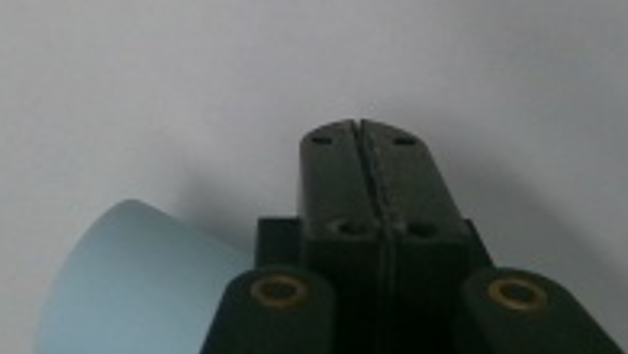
1. I'd like the distance from the camera to the surface at (146, 37). Give it in millimetres. Roughly is fine.
132
2. Can you tell how far the surface at (320, 226) is from the camera? Give it in millimetres. Roughly is fine.
77
3. quick check: the surface at (362, 333) or the surface at (33, 242) closer to cam?
surface at (362, 333)
4. Depth reading at the surface at (404, 139)? Give it in millimetres. Roughly is fine.
119
5. Check whether the distance from the camera to the surface at (565, 352) exceeds 100 millimeters.
no
